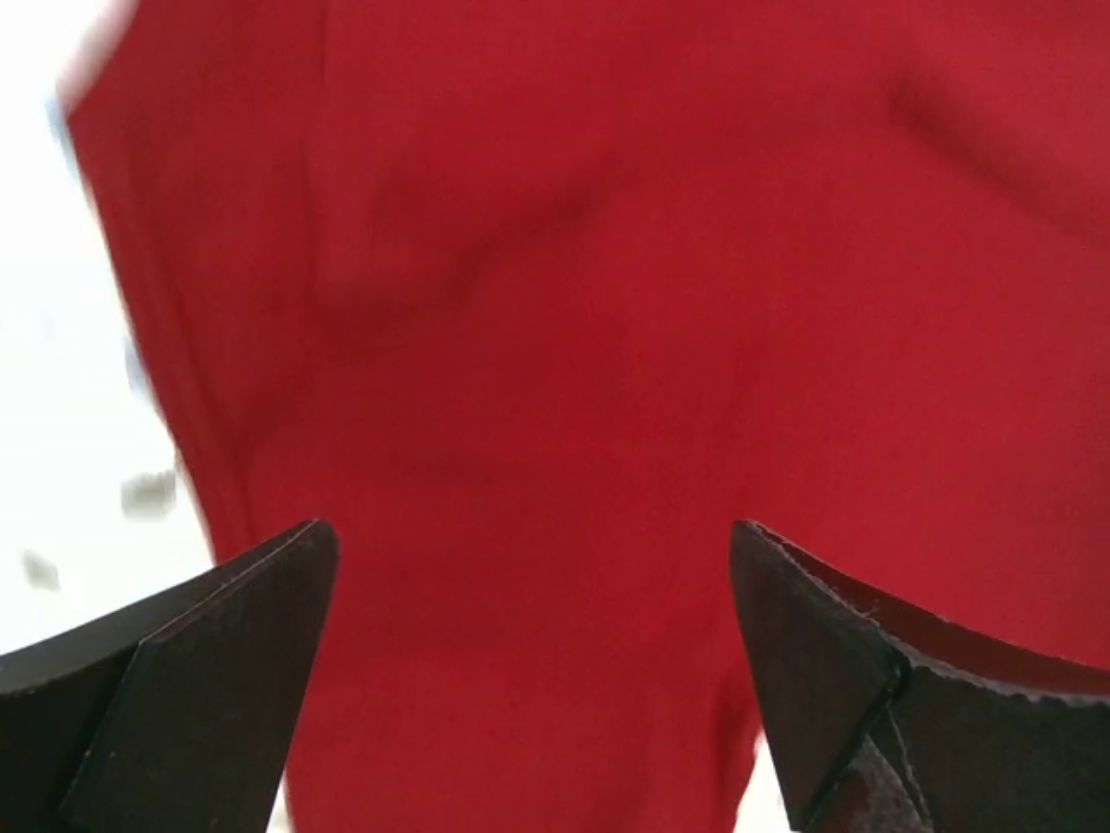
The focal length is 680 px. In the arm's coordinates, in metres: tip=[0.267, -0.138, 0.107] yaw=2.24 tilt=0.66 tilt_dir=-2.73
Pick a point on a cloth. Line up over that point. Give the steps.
Cloth: pixel (529, 290)
Where the gripper would land: (484, 435)
Error right in the picture: about 0.016 m
Error up in the picture: about 0.051 m
Picture right, in the arm's axes = (cos(yaw), sin(yaw)) = (cos(2.24), sin(2.24)) = (-0.620, 0.784)
Picture up, in the arm's axes = (-sin(yaw), cos(yaw)) = (-0.784, -0.620)
Move = error right * picture right + error up * picture up = 0.016 * (-0.620, 0.784) + 0.051 * (-0.784, -0.620) = (-0.050, -0.019) m
Goal = tip + move = (0.267, -0.138) + (-0.050, -0.019) = (0.217, -0.157) m
Length of the move = sqrt((-0.050)^2 + (-0.019)^2) = 0.053 m
Already lined up (within 0.02 m)? 0.053 >= 0.02, so no
